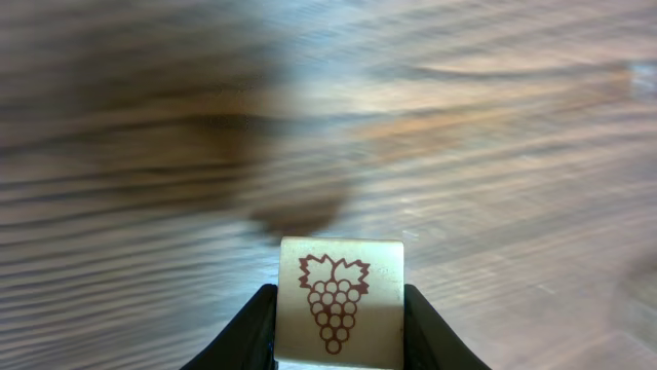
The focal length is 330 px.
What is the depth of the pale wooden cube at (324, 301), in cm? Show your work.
Real span ≈ 3.1 cm
Edge pixels: (277, 300), (402, 305)
Span in pixels = √((402 - 277)² + (305 - 300)²) = 125 px
Depth = focal length × real span / span in pixels = 330 × 3.1 / 125 = 8.2 cm
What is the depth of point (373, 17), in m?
0.103
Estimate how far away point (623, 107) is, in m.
0.142
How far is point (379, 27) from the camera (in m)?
0.104
